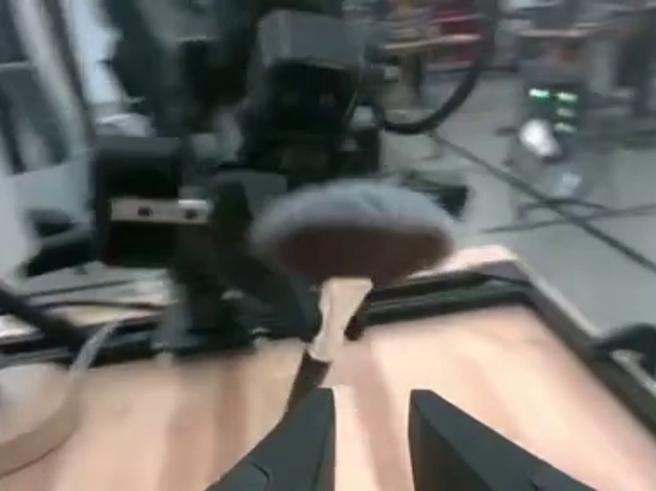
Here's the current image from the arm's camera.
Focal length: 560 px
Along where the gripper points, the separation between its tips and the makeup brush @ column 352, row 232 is 0.078m.
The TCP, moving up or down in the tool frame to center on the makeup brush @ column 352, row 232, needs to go 0.017m up.
